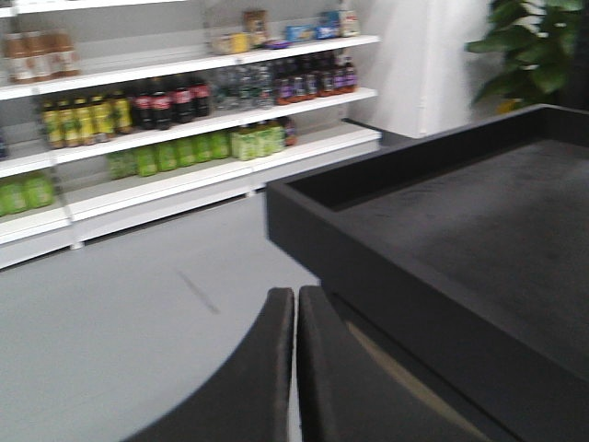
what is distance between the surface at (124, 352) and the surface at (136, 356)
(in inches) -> They're about 2.0 inches apart.
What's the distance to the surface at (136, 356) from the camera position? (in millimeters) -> Approximately 1482 millimeters.
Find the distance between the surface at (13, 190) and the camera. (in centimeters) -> Roughly 211.3 centimeters.
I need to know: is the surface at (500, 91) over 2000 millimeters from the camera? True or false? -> True.
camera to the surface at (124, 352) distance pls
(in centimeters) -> Close to 150.4 centimeters.
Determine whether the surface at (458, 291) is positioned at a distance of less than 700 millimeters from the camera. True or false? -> True.
